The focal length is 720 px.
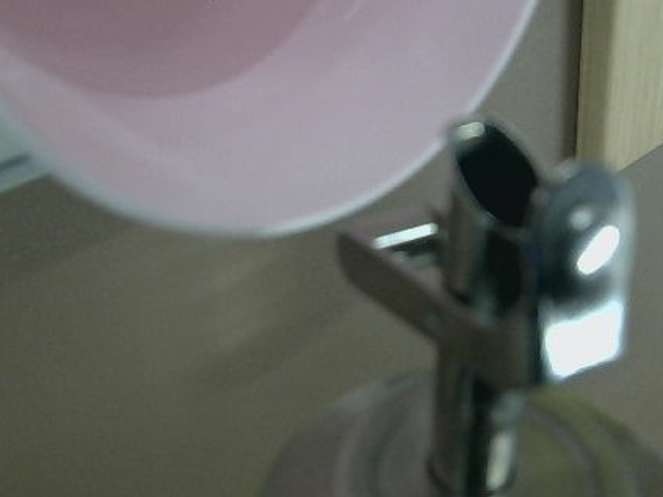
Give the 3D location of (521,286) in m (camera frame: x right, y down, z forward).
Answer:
(0.030, 0.006, 0.114)

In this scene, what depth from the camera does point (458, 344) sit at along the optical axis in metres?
0.127

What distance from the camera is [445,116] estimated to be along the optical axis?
0.098 meters

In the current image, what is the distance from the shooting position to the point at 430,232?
0.160 meters

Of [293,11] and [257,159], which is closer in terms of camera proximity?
[257,159]

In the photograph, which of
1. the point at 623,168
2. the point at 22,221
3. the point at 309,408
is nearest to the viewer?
the point at 22,221

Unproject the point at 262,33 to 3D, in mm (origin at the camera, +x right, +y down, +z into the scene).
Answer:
(-11, -35, 120)

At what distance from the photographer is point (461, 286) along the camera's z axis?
0.404ft

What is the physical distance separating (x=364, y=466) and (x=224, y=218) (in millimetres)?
96

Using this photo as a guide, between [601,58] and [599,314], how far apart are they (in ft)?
0.706

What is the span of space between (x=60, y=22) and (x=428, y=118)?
0.211 ft

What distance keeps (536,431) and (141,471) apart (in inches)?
6.06

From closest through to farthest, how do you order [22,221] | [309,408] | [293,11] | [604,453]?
[293,11], [604,453], [22,221], [309,408]

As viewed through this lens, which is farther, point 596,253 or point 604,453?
point 604,453

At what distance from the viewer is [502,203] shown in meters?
0.123

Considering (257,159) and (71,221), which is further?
(71,221)

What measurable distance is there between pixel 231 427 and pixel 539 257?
0.645 feet

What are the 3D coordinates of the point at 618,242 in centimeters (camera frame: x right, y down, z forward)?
(4.7, -0.1, 11.8)

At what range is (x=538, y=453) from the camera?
6.51 inches

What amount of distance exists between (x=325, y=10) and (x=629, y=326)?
1.321 feet

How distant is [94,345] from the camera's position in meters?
0.228

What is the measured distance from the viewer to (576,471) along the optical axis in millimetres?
162

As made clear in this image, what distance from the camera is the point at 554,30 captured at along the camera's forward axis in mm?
290
